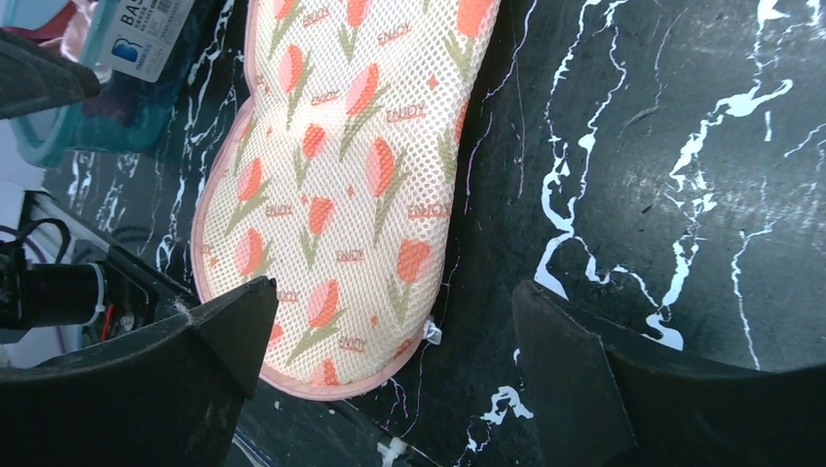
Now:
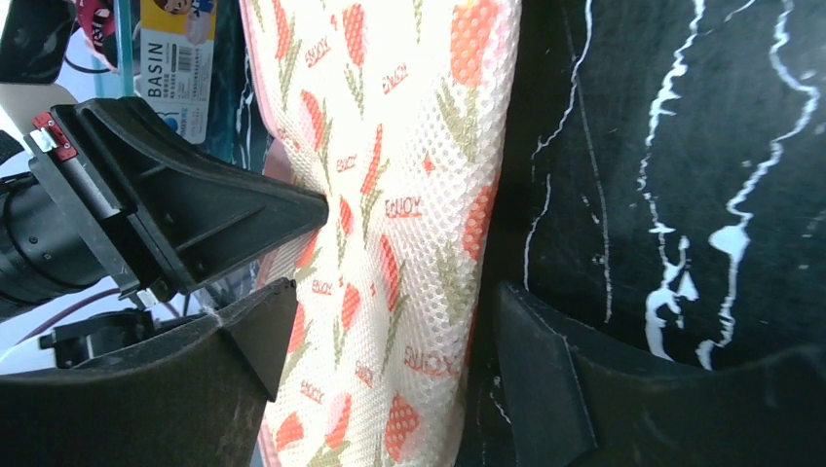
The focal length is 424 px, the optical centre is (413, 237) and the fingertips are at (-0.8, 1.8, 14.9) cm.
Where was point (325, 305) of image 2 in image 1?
[286, 223]
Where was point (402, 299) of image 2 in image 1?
[399, 179]
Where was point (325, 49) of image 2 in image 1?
[325, 14]
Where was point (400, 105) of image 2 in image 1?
[401, 49]
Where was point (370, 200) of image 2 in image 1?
[364, 116]
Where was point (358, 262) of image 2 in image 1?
[329, 175]
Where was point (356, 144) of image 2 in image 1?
[339, 82]
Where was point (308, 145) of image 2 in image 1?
[279, 88]
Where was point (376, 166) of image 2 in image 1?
[372, 91]
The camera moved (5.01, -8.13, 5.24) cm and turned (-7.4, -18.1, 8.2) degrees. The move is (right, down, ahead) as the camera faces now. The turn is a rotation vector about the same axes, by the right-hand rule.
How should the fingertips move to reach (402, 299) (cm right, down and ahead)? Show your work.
Same point in image 1: (399, 179)
Lens distortion: small
Corrected for the turn = (399, 179) rotated by (7.4, 18.1, -8.2) degrees = (524, 111)
Shift in y = 111 - 299 = -188 px
Pixels from centre = 111 - 237 = -126 px
Depth = (focal length · move down - pixels from centre · move ahead) / shift = (424 · (-8.13) - (-126) · 5.24) / (-188) = (-3447.12 - (-660.24)) / (-188) = -2786.88 / (-188) = 14.8 cm
Right of the camera = (x - centre x) · depth / focal length = (402 - 413) · 14.8 / 424 = -0.4 cm
Down from the camera = (y - centre y) · depth / focal length = (299 - 237) · 14.8 / 424 = 2.2 cm
From the fingertips = (right, down, depth) - fingertips = (-0.4, 2.2, 14.8) - (-0.8, 1.8, 14.9) = (0.4, 0.4, -0.1) cm
Between the fingers? yes
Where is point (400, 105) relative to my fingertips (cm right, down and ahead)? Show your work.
Same point in image 1: (401, 49)
Lens distortion: small
Corrected for the turn = (401, 49) rotated by (7.4, 18.1, -8.2) degrees = (508, -35)
Shift in y = -35 - 105 = -140 px
Pixels from centre = -35 - 237 = -272 px
Depth = (focal length · move down - pixels from centre · move ahead) / shift = (424 · (-8.13) - (-272) · 5.24) / (-140) = (-3447.12 - (-1425.28)) / (-140) = -2021.84 / (-140) = 14.4 cm
Right of the camera = (x - centre x) · depth / focal length = (400 - 413) · 14.4 / 424 = -0.4 cm
Down from the camera = (y - centre y) · depth / focal length = (105 - 237) · 14.4 / 424 = -4.5 cm
From the fingertips = (right, down, depth) - fingertips = (-0.4, -4.5, 14.4) - (-0.8, 1.8, 14.9) = (0.4, -6.3, -0.5) cm
Between the fingers? no
